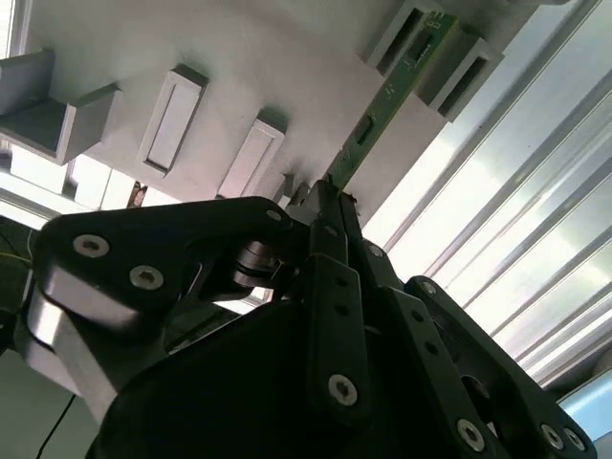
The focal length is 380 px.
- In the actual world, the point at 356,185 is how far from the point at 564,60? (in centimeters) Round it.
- around 12 centimeters
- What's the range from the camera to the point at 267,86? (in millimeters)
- around 196 millimeters
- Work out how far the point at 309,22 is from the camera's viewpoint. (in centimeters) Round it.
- around 18 centimeters
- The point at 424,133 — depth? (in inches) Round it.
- around 8 inches
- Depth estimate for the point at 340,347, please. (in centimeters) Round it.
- around 7 centimeters
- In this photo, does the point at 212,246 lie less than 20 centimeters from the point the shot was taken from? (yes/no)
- yes
